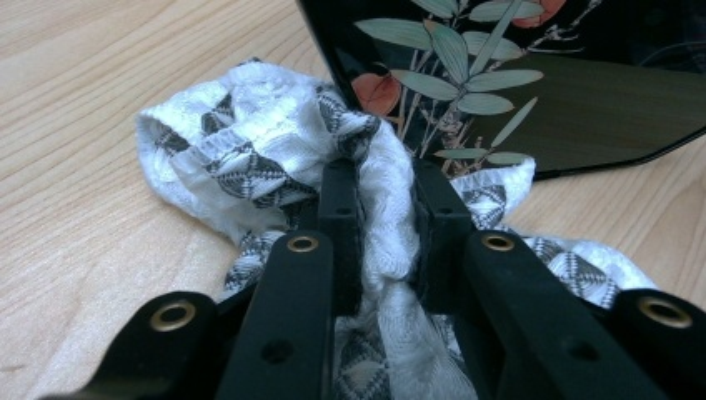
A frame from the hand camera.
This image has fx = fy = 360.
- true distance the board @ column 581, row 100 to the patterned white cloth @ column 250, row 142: 9.6 centimetres
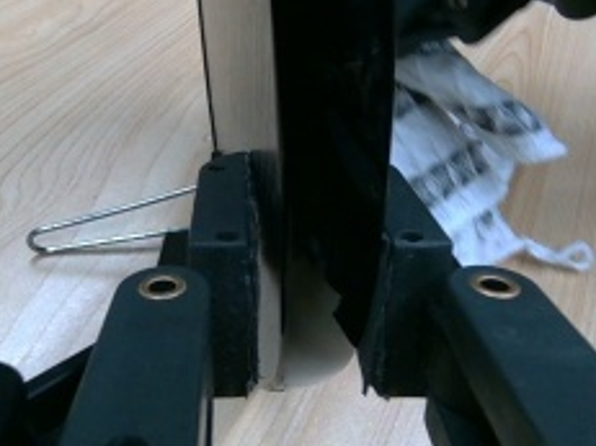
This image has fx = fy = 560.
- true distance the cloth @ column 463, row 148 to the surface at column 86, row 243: 14.7 centimetres
